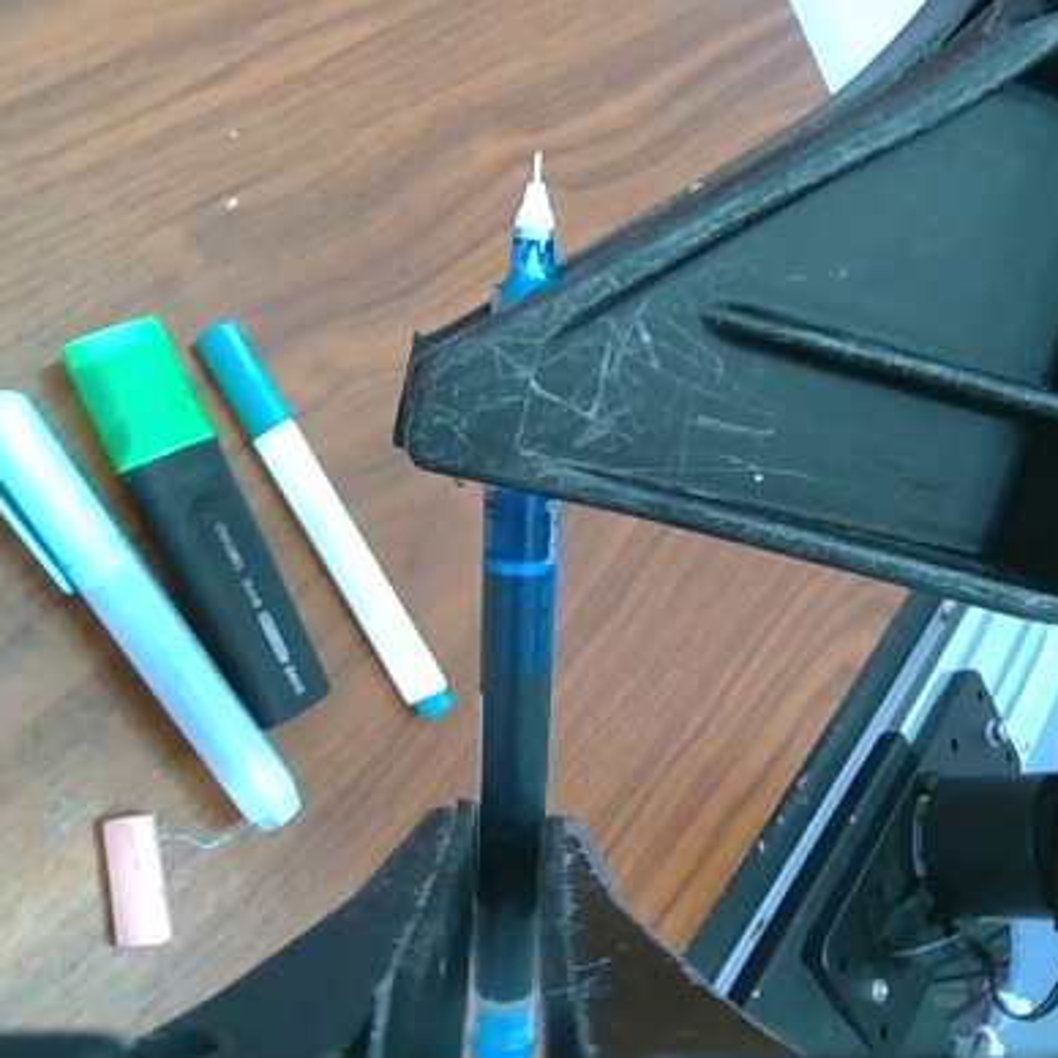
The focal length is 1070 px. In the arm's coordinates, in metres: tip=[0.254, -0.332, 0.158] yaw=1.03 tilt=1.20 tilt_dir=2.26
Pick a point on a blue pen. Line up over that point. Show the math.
Blue pen: at (519, 623)
Spot straight below the gripper: (143, 864)
Error right in the image: about -0.015 m (as if seen from straight overhead; perspective puts the point's pixel right of the landing spot)
Error up in the image: about 0.023 m
Image right, in the arm's axes = (cos(yaw), sin(yaw)) = (cos(1.03), sin(1.03)) = (0.515, 0.857)
Image up, in the arm's axes = (-sin(yaw), cos(yaw)) = (-0.857, 0.515)
Move = error right * image right + error up * image up = -0.015 * (0.515, 0.857) + 0.023 * (-0.857, 0.515) = (-0.027, -0.001) m
Target = tip + move = (0.254, -0.332) + (-0.027, -0.001) = (0.227, -0.333) m
Length of the move = sqrt((-0.027)^2 + (-0.001)^2) = 0.027 m
Lined up before moving (within 0.02 m)? 0.027 >= 0.02, so no
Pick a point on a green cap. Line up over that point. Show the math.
Green cap: at (124, 366)
Spot straight below the gripper: (143, 864)
Error right in the image: about -0.021 m
Error up in the image: about 0.116 m
Image right, in the arm's axes = (cos(yaw), sin(yaw)) = (cos(1.03), sin(1.03)) = (0.515, 0.857)
Image up, in the arm's axes = (-sin(yaw), cos(yaw)) = (-0.857, 0.515)
Move = error right * image right + error up * image up = -0.021 * (0.515, 0.857) + 0.116 * (-0.857, 0.515) = (-0.110, 0.042) m
Target = tip + move = (0.254, -0.332) + (-0.110, 0.042) = (0.144, -0.290) m
Length of the move = sqrt((-0.110)^2 + 0.042^2) = 0.118 m
Lined up before moving (within 0.02 m)? 0.118 >= 0.02, so no
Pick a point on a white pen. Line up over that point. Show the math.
White pen: at (9, 448)
Spot straight below the gripper: (143, 864)
Error right in the image: about -0.043 m
Error up in the image: about 0.087 m
Image right, in the arm's axes = (cos(yaw), sin(yaw)) = (cos(1.03), sin(1.03)) = (0.515, 0.857)
Image up, in the arm's axes = (-sin(yaw), cos(yaw)) = (-0.857, 0.515)
Move = error right * image right + error up * image up = -0.043 * (0.515, 0.857) + 0.087 * (-0.857, 0.515) = (-0.097, 0.008) m
Target = tip + move = (0.254, -0.332) + (-0.097, 0.008) = (0.157, -0.324) m
Length of the move = sqrt((-0.097)^2 + 0.008^2) = 0.097 m
Lined up before moving (within 0.02 m)? 0.097 >= 0.02, so no
